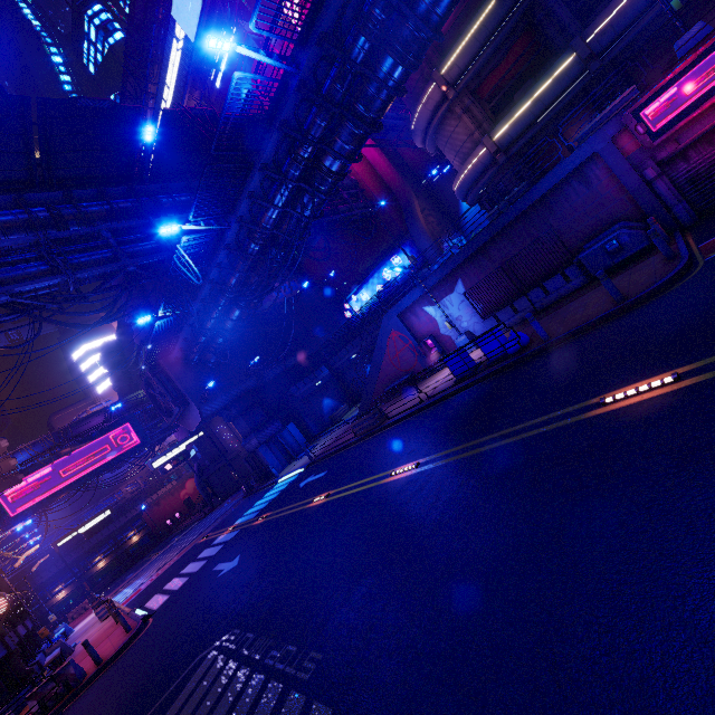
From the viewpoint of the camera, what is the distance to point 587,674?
306cm

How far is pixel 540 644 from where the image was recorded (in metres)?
3.54

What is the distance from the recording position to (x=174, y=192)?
22.2m

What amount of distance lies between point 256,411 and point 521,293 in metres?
23.4

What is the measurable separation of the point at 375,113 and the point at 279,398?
86.0 feet

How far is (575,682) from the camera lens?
306 centimetres

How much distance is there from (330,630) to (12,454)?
4025 centimetres

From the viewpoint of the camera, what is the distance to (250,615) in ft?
28.9

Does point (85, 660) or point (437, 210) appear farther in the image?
point (437, 210)

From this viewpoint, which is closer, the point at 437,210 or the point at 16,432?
the point at 437,210

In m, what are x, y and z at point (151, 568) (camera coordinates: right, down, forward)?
(-18.94, 19.35, 32.84)

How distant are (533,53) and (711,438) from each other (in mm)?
22175

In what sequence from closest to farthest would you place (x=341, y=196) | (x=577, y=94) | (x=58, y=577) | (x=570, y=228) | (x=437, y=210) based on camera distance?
1. (x=570, y=228)
2. (x=577, y=94)
3. (x=341, y=196)
4. (x=437, y=210)
5. (x=58, y=577)

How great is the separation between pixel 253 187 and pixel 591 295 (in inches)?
564

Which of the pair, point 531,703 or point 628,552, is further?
point 628,552

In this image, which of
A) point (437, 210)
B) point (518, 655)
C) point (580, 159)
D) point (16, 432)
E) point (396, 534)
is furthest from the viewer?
point (16, 432)

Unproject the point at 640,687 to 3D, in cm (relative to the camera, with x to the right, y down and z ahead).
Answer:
(218, 254, 275)

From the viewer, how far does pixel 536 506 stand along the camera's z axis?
17.5ft

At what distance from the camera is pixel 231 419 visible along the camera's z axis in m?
31.4

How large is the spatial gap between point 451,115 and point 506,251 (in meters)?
10.4

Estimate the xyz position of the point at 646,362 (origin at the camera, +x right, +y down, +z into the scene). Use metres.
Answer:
(5.53, 0.10, 6.85)

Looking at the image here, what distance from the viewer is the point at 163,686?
8.53 meters

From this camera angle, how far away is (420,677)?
4.10 metres
